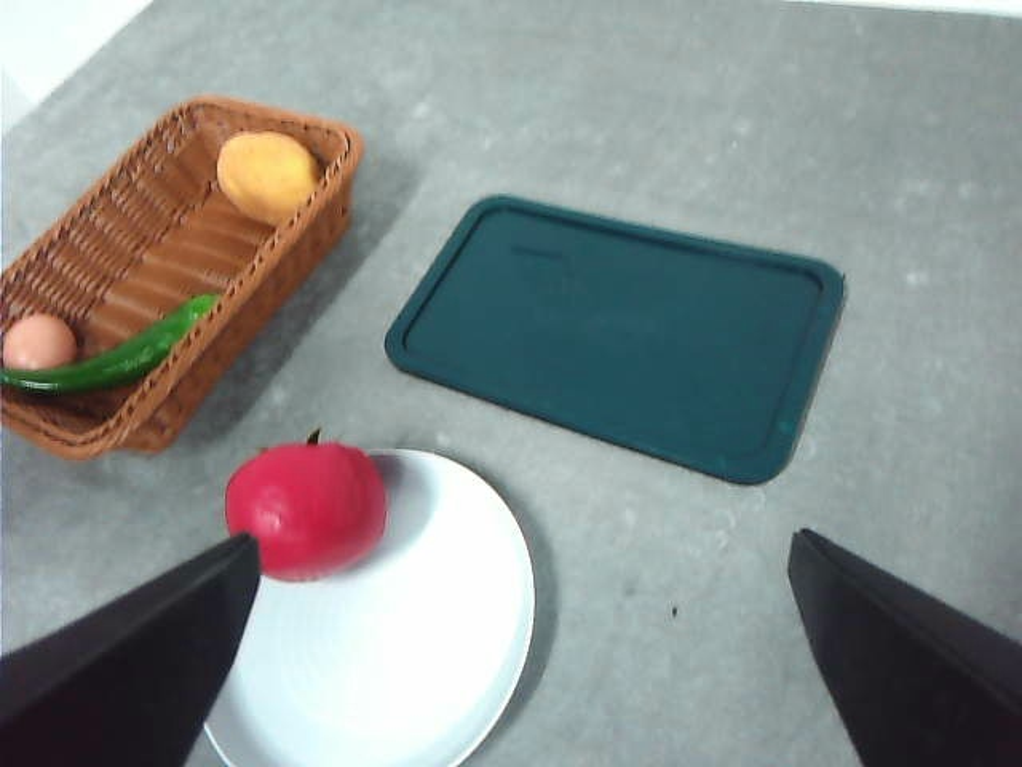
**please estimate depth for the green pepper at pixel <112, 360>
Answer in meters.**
It's about 0.473 meters away.

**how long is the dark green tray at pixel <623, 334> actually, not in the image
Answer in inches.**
10.5 inches, roughly.

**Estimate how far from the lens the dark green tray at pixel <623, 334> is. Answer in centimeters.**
Depth: 45.6 centimeters.

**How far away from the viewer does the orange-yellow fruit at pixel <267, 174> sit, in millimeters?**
Approximately 506 millimeters.

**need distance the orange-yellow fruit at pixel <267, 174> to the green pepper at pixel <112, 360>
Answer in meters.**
My estimate is 0.162 meters.

